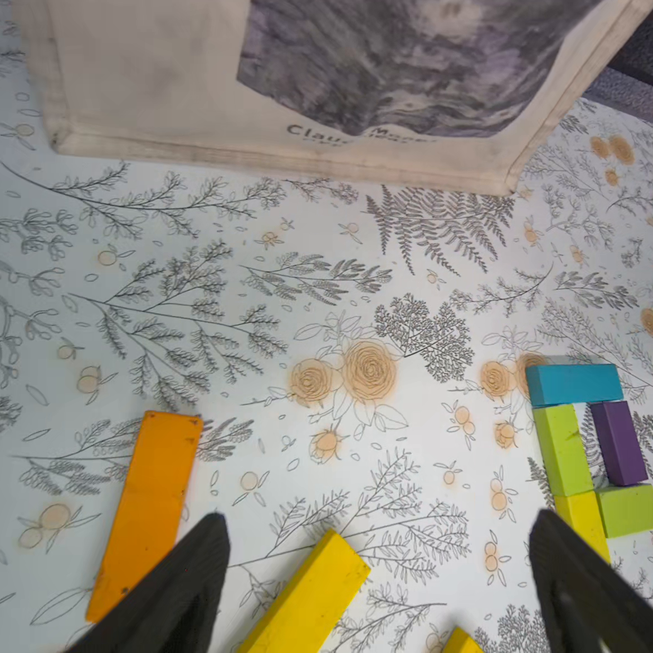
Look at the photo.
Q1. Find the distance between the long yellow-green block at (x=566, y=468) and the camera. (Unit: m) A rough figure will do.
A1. About 0.28 m

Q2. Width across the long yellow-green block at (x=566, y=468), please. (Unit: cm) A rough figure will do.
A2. About 3 cm

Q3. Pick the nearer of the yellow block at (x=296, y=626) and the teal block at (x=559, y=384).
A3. The yellow block

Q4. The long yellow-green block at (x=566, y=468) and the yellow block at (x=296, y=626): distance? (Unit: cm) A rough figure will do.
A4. About 21 cm

